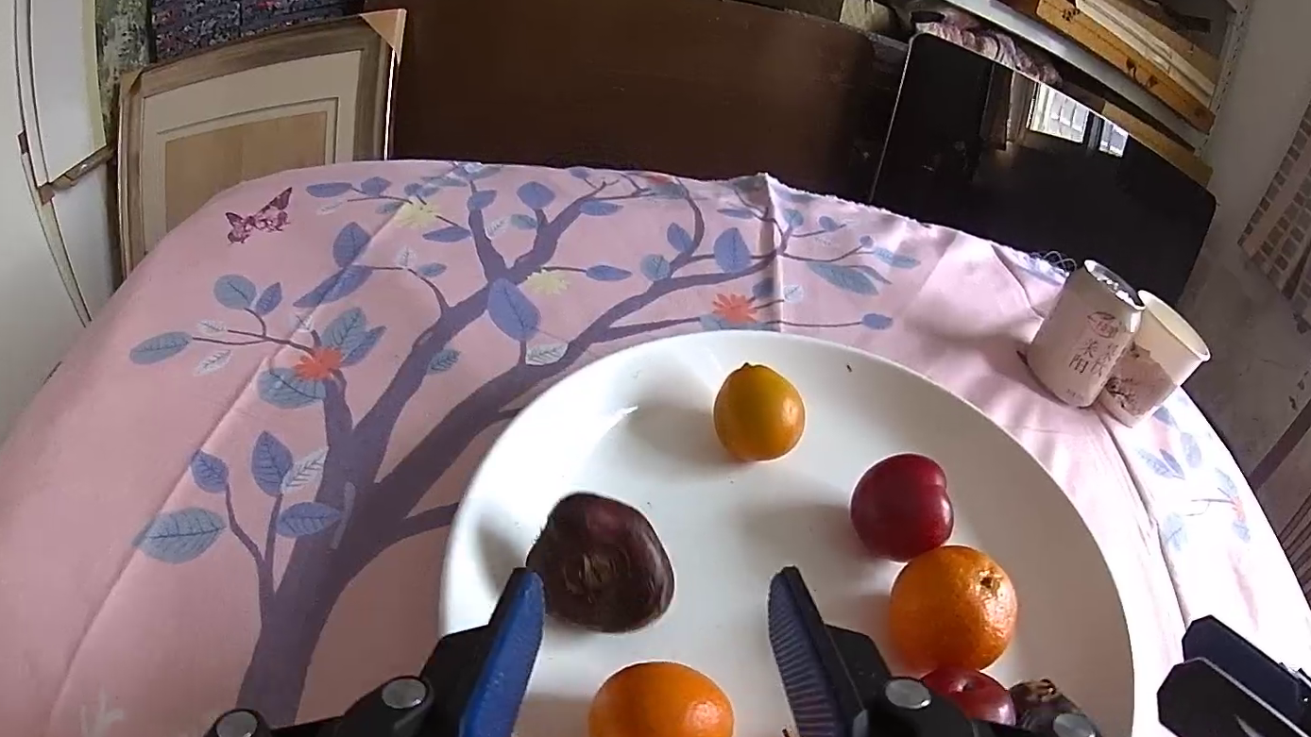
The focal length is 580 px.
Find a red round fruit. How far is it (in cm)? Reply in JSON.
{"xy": [900, 506], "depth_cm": 19.5}
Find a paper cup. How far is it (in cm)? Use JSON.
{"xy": [1142, 378], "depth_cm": 30.2}
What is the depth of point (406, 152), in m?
0.872
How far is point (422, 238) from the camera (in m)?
0.329
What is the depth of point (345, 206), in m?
0.348
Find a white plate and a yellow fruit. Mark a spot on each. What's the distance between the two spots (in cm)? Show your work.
White plate: pixel (627, 429), depth ≈ 22.9 cm
Yellow fruit: pixel (758, 412), depth ≈ 22.2 cm
Difference in the image plane ≈ 5.1 cm
Depth difference = 22.9 − 22.2 = 0.7 cm
Distance = √(difference in the image plane² + depth difference²) = √(5.1² + 0.7²) = 5.1 cm
